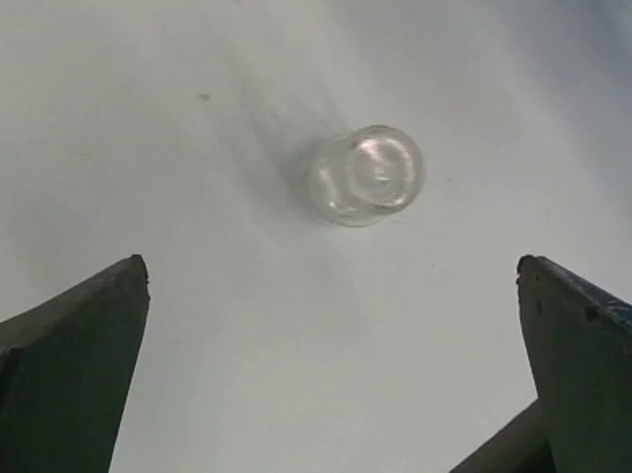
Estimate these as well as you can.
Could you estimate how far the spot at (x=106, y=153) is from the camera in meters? 0.327
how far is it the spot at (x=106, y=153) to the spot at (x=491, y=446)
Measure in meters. 0.267
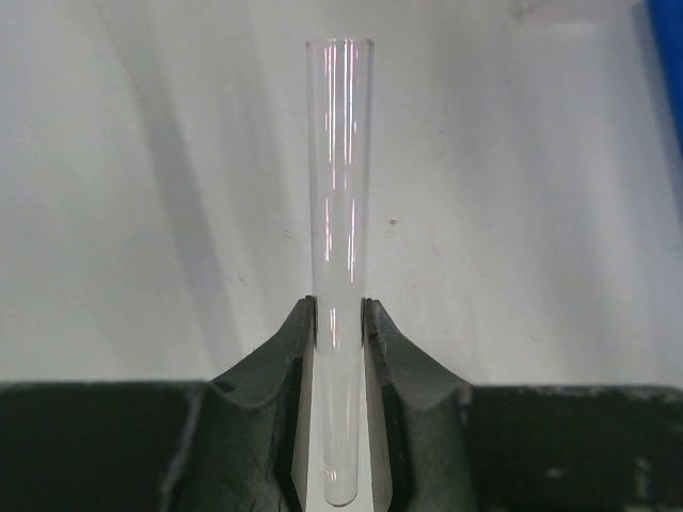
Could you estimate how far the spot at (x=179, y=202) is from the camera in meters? 0.233
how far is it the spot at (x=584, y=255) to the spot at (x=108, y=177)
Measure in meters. 0.333
